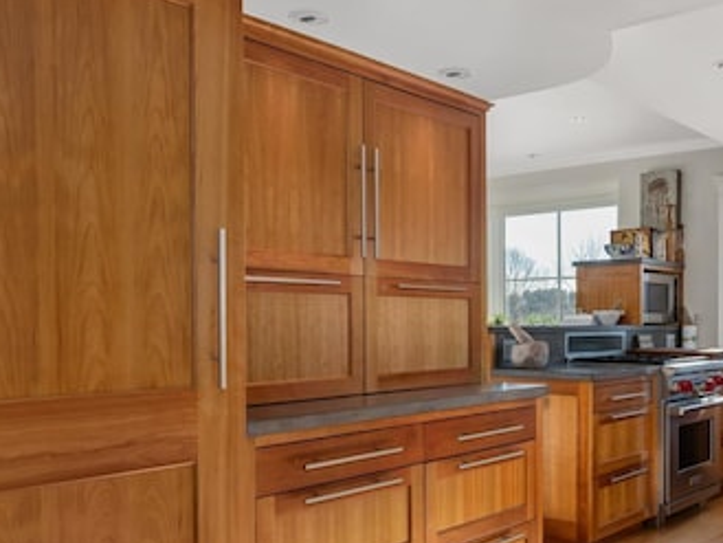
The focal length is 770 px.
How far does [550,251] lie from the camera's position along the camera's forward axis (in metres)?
7.38

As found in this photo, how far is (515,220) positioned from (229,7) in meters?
5.90

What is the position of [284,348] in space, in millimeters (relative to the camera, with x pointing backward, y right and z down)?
(-2718, -254, 269)

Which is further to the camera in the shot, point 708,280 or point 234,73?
point 708,280

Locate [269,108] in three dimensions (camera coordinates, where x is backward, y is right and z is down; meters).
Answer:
(-2.70, -0.29, -0.53)

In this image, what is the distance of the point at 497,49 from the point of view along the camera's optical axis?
2.81 metres

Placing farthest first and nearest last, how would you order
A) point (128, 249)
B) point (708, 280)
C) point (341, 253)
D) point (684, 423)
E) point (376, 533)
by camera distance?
point (708, 280) → point (684, 423) → point (341, 253) → point (376, 533) → point (128, 249)

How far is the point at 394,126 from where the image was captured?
3109mm

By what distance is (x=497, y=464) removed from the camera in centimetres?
290

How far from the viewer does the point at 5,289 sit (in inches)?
68.0

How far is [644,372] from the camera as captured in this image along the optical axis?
4.20m

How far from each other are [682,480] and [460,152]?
2558 mm

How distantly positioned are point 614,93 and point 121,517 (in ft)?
13.7

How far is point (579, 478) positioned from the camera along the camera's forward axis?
150 inches

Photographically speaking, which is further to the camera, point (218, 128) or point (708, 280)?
point (708, 280)

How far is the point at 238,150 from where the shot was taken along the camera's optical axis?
2125mm

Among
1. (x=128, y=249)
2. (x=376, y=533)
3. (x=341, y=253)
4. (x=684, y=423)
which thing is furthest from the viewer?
(x=684, y=423)

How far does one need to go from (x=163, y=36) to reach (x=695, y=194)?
17.6 feet

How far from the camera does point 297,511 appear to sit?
223cm

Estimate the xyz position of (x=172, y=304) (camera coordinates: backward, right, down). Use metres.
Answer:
(-1.96, -0.45, 0.09)

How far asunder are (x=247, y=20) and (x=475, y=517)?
6.16 ft

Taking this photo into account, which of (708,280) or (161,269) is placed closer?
(161,269)

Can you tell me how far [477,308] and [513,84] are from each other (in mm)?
966
